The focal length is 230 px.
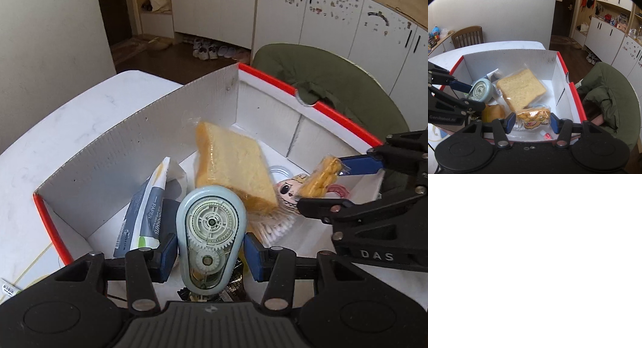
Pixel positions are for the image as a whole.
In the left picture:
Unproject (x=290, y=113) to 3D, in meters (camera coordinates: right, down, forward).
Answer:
(0.092, -0.073, 0.254)

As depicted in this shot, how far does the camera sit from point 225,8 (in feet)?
5.243

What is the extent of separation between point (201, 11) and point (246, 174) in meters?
2.196

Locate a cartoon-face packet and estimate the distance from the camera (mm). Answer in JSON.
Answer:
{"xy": [288, 191], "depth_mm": 229}

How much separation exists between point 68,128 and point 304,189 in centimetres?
40.1

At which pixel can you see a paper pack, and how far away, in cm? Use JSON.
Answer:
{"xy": [149, 212], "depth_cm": 18.6}

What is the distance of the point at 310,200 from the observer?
169 mm

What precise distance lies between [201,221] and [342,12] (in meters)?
1.717

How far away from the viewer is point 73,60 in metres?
0.876

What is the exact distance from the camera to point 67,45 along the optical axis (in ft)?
2.618

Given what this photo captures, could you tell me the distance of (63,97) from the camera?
0.935 m

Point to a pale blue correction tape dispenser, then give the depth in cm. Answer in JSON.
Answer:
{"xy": [210, 224], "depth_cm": 14.3}

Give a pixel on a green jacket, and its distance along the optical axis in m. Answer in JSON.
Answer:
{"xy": [318, 73], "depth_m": 0.476}

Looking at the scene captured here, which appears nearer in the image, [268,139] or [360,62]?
[268,139]

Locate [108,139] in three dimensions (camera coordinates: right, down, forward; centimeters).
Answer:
(-9.8, -3.4, 19.3)

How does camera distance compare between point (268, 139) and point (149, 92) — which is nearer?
point (268, 139)

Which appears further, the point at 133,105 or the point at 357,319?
the point at 133,105

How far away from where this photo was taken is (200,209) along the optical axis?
144 mm

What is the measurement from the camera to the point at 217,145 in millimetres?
222

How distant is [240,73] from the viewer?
270mm
